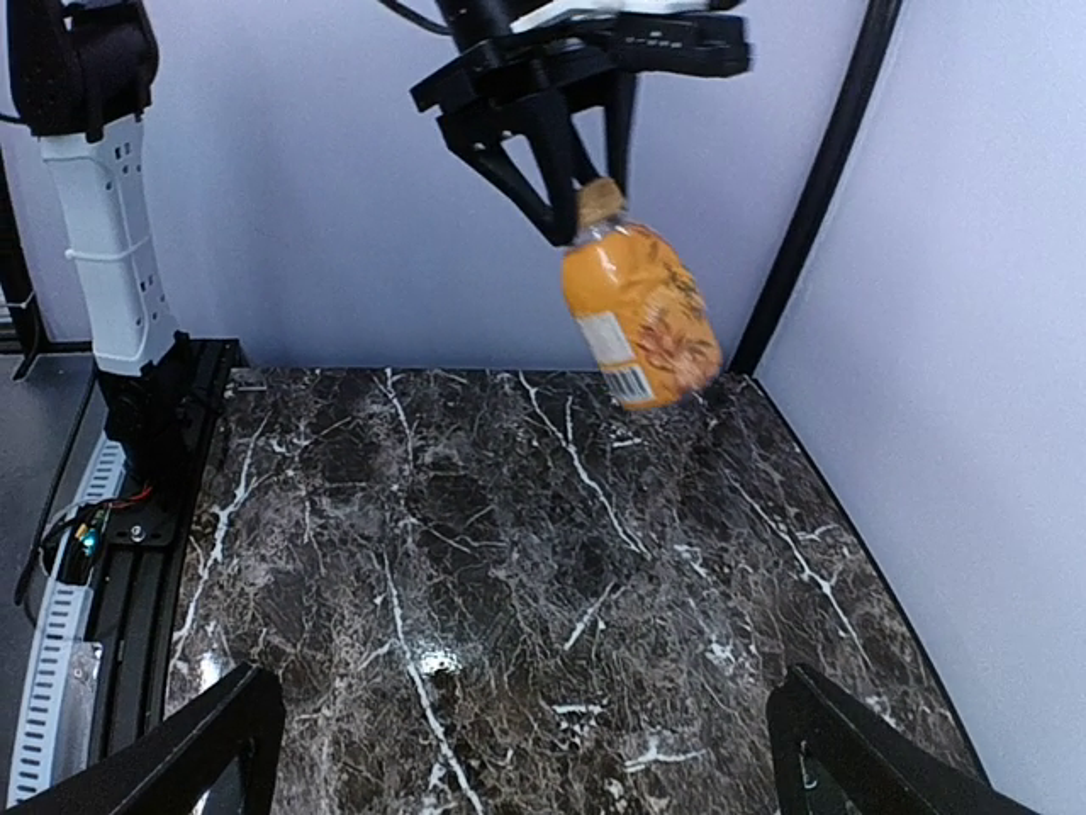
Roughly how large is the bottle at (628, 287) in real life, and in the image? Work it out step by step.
True span ~ 12.0 cm
Endpoints: (580, 193), (683, 396)
Span in the image = sqrt((683 - 580)**2 + (396 - 193)**2) = 228 px
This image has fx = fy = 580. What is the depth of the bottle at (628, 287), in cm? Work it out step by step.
Depth = focal length * true span / span in the image = 580 * 12.0 / 228 = 30.5 cm
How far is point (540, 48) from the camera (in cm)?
22.3
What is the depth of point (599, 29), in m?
0.205
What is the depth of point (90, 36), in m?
0.232
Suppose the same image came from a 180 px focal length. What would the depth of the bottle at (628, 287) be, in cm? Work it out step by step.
Depth = focal length * true span / span in the image = 180 * 12.0 / 228 = 9.5 cm
